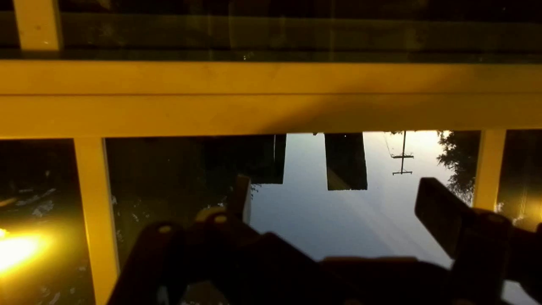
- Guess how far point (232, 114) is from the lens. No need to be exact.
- Close to 15 cm.
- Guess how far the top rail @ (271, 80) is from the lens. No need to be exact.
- Close to 15 cm.
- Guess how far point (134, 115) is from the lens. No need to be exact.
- Close to 15 cm.
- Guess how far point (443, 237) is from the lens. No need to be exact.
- Close to 14 cm.
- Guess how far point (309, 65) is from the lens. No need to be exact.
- Close to 15 cm.
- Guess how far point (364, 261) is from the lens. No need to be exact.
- Close to 10 cm.
